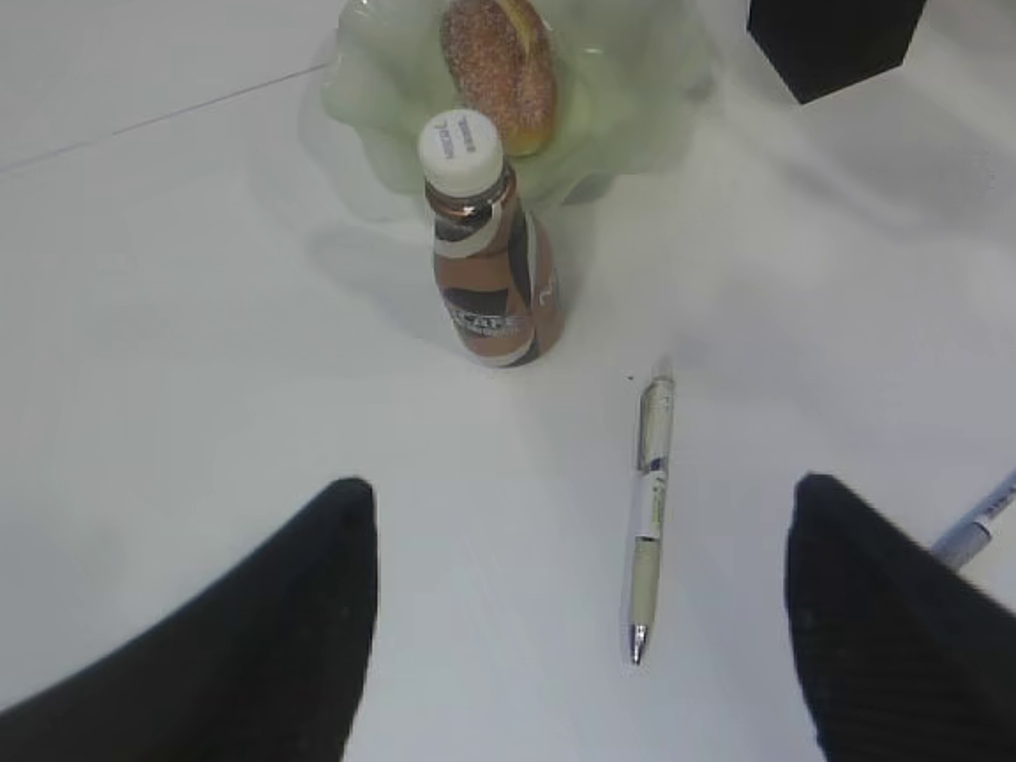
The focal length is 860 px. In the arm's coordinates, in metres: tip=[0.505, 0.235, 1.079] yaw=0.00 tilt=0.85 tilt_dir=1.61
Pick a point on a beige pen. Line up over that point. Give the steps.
Beige pen: at (649, 515)
Spot straight below the gripper: (604, 695)
Gap right in the image ≈ 0.023 m
Gap up in the image ≈ 0.078 m
Image right, in the arm's axes = (cos(yaw), sin(yaw)) = (cos(0.00), sin(0.00)) = (1.000, 0.000)
Image up, in the arm's axes = (-sin(yaw), cos(yaw)) = (0.000, 1.000)
Move = gap right × image right + gap up × image up = 0.023 × (1.000, 0.000) + 0.078 × (0.000, 1.000) = (0.023, 0.078) m
New position = tip + move = (0.505, 0.235) + (0.023, 0.078) = (0.528, 0.313) m
Length of the move = √(0.023² + 0.078²) = 0.081 m
Lined up already (within 0.02 m)? 0.081 ≥ 0.02, so no
